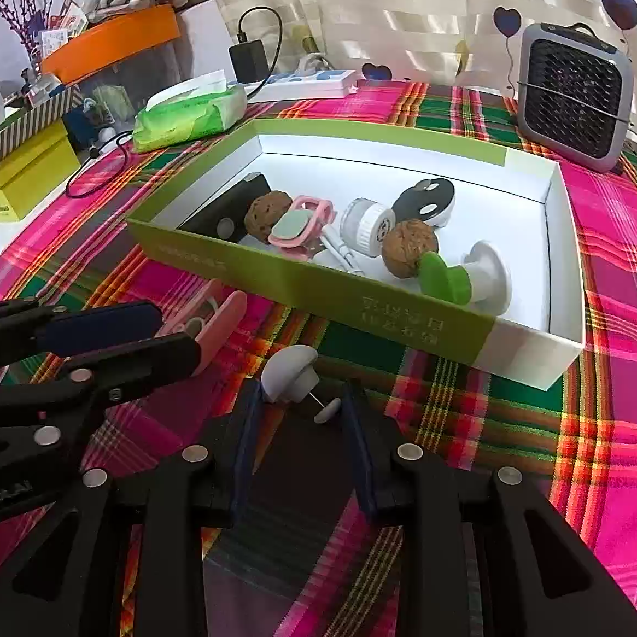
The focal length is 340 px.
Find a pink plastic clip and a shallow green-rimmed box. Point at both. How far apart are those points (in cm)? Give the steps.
Pink plastic clip: pixel (212, 331), depth ≈ 14.4 cm
Shallow green-rimmed box: pixel (510, 193), depth ≈ 19.1 cm
Gap across the image ≈ 20.6 cm
Depth gap = 19.1 − 14.4 = 4.7 cm
Total distance = √(gap across the image² + depth gap²) = √(20.6² + 4.7²) = 21.1 cm
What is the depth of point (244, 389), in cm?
11.3
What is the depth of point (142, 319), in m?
0.143
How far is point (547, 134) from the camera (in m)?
0.225
